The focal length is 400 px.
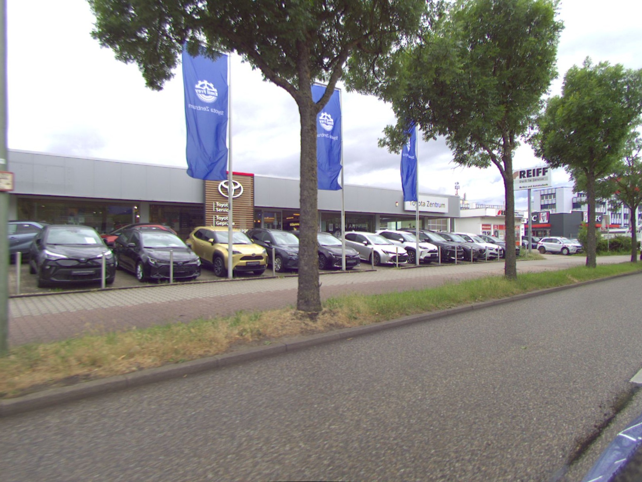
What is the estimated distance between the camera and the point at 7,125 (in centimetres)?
416

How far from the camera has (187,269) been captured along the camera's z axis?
11.7m

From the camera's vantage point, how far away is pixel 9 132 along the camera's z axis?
4224 millimetres

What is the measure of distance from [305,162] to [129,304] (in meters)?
4.60

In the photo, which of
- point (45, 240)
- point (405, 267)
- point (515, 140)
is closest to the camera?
point (45, 240)

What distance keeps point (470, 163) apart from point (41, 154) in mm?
16234

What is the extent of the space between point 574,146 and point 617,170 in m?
5.02

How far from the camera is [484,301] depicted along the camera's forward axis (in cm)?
908

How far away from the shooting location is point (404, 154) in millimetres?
18264

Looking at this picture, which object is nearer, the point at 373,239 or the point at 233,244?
the point at 233,244

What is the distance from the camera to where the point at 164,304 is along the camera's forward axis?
8039 millimetres

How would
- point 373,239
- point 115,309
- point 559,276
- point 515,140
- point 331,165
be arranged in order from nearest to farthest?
point 115,309 < point 515,140 < point 559,276 < point 331,165 < point 373,239

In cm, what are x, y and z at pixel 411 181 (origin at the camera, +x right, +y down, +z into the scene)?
(417, -267, 1857)

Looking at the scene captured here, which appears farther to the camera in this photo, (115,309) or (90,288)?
(90,288)

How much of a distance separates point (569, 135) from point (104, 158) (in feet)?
65.4

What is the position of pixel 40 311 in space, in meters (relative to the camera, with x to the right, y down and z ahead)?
(-5.16, 1.24, 7.21)

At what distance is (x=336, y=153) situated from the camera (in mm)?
15553

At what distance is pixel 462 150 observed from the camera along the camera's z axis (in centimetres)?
1331

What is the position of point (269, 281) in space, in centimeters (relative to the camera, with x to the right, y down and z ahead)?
(-158, 118, 1204)

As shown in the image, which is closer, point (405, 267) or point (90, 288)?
point (90, 288)

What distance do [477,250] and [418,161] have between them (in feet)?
24.2

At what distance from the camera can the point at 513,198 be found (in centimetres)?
1189

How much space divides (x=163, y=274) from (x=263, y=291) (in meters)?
3.32
